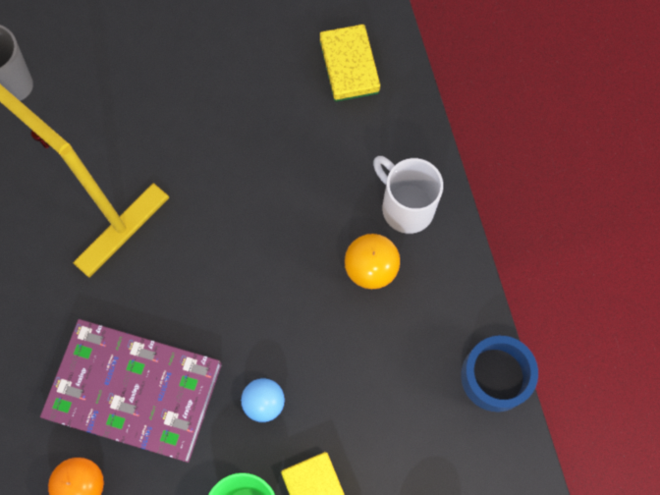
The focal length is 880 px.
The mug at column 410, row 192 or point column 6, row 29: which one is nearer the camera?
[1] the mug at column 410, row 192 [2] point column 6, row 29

[2] point column 6, row 29

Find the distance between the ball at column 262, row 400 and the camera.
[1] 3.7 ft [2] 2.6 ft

[1] 3.7 ft

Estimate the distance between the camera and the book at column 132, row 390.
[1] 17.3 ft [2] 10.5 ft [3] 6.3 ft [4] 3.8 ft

[4] 3.8 ft

